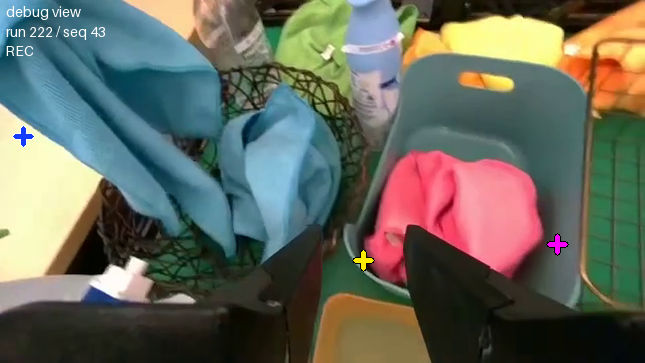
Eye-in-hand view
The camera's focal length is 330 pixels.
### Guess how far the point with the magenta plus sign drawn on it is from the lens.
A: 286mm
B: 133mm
A

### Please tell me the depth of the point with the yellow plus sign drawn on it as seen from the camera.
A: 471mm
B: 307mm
B

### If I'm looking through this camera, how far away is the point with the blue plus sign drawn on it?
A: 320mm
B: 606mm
B

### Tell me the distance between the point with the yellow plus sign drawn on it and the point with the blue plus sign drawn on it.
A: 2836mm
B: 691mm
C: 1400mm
B

